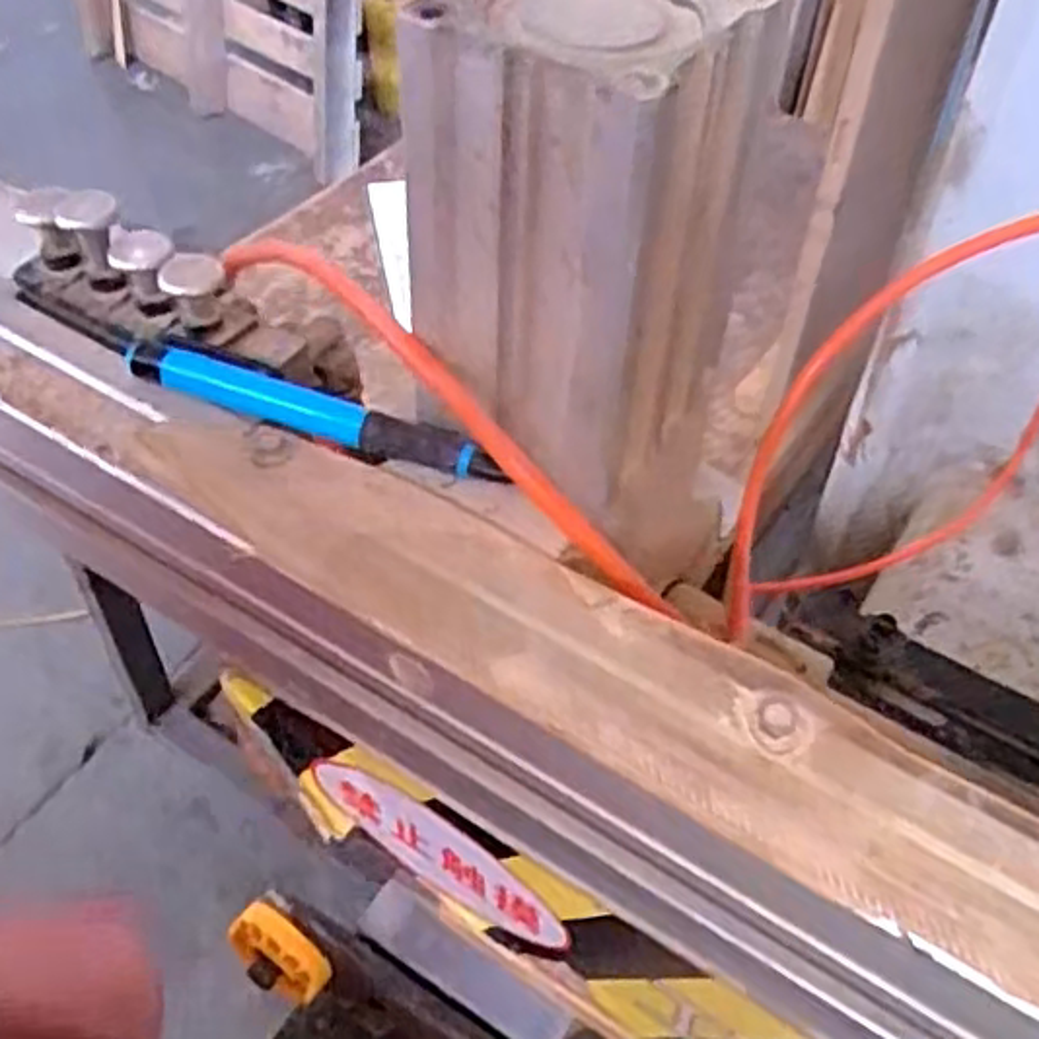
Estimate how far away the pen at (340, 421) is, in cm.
31.3
